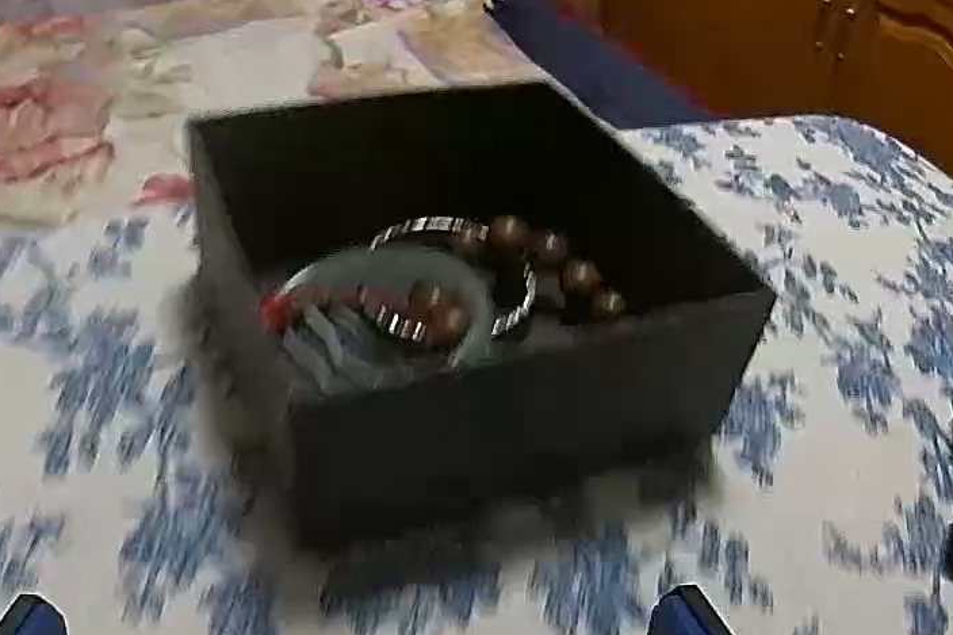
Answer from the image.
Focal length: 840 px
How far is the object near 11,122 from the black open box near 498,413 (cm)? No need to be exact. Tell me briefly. Just about 96 cm.
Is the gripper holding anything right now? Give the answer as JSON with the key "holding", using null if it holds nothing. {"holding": null}
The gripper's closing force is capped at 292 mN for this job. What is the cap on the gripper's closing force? The closing force is capped at 292 mN.
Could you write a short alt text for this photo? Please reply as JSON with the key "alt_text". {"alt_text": "An open black box holding beaded and ring-shaped items on a blue and white floral cloth"}
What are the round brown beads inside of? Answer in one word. Box
